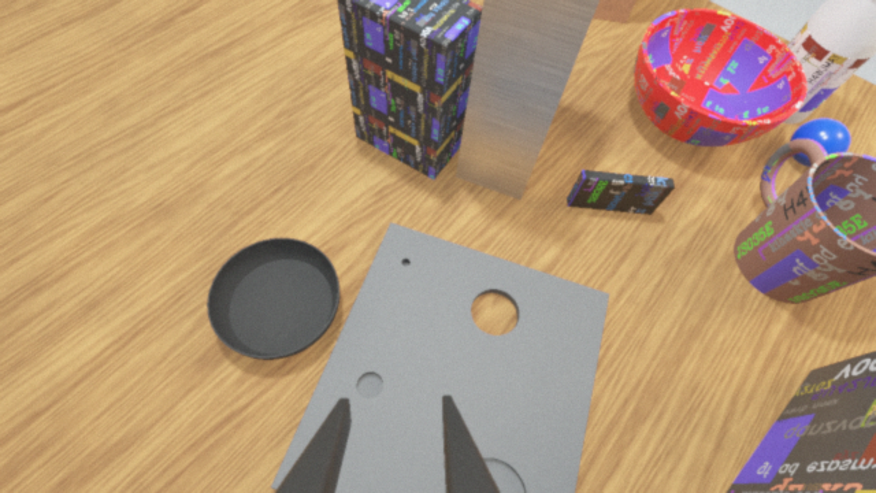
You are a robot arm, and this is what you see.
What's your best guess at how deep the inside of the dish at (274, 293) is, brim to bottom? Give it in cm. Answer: 1.9
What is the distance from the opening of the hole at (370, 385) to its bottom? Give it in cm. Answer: 0.6
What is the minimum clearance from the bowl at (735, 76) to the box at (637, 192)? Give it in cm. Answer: 5.3
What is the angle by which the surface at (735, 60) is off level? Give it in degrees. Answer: 64
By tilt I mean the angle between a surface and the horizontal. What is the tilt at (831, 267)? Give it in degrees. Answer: 86
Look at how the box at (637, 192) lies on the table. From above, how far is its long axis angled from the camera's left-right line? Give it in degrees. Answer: 4
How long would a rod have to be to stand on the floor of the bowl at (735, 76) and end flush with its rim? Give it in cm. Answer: 5.0
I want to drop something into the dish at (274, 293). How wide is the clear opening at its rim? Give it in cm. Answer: 8.0
